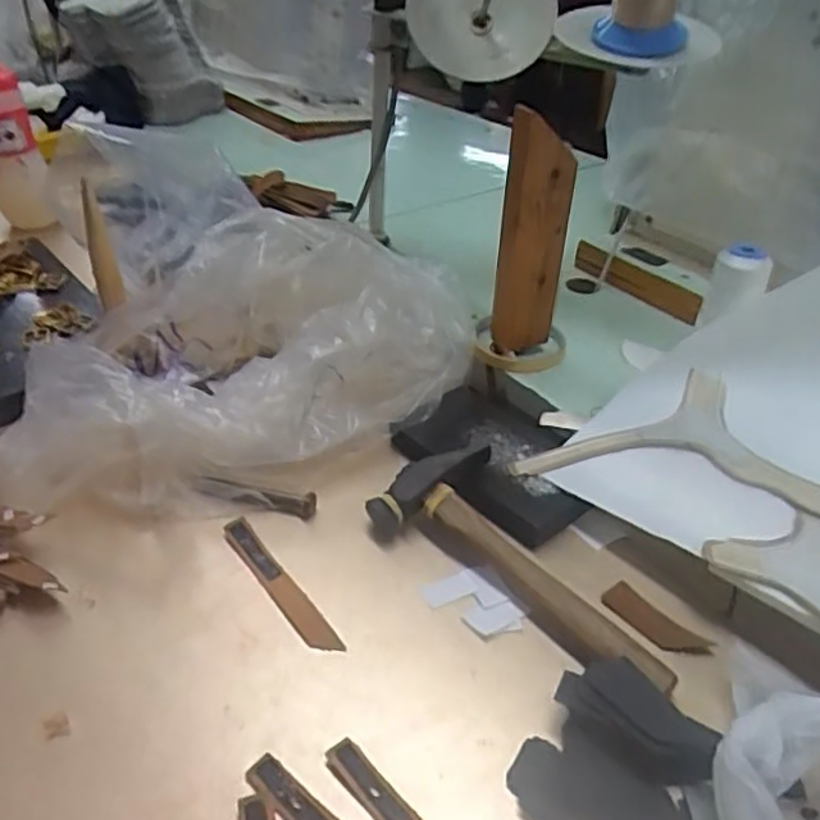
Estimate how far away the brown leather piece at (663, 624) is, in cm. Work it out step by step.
Opposite edges: (610, 587), (708, 654)
Real span ~ 7.3 cm
Span in pixels = sqrt((708 - 610)**2 + (654 - 587)**2) = 119 px
Focal length ~ 740 px
Depth = focal length * real span / span in pixels = 740 * 7.3 / 119 = 45.4 cm
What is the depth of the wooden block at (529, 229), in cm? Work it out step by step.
Opposite edges: (543, 118), (517, 355)
Real span ~ 19.1 cm
Span in pixels = sqrt((543 - 517)**2 + (355 - 118)**2) = 238 px
Depth = focal length * real span / span in pixels = 740 * 19.1 / 238 = 59.4 cm
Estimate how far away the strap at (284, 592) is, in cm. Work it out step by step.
Opposite edges: (229, 522), (332, 651)
Real span ~ 10.5 cm
Span in pixels = sqrt((332 - 229)**2 + (651 - 522)**2) = 165 px
Depth = focal length * real span / span in pixels = 740 * 10.5 / 165 = 47.1 cm
